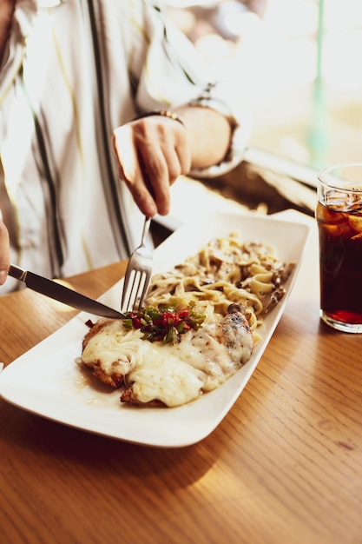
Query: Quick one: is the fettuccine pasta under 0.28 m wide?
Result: yes
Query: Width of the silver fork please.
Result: Something like 0.024 m.
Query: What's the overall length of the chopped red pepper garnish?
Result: Approximately 0.070 m.
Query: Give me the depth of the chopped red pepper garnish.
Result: The camera is 0.760 m from the chopped red pepper garnish.
